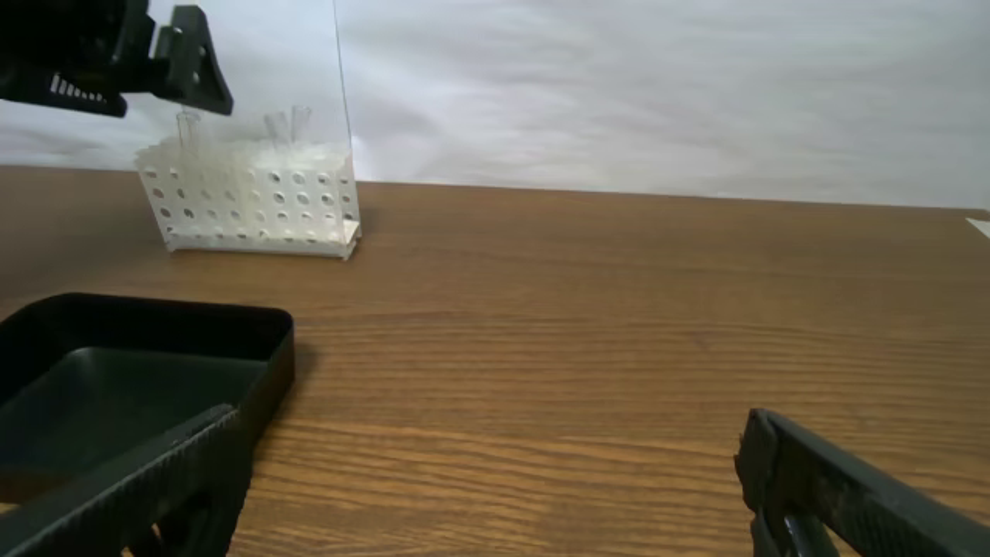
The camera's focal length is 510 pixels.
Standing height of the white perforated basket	3.5 inches
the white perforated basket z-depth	17.5 inches
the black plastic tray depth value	13.2 inches
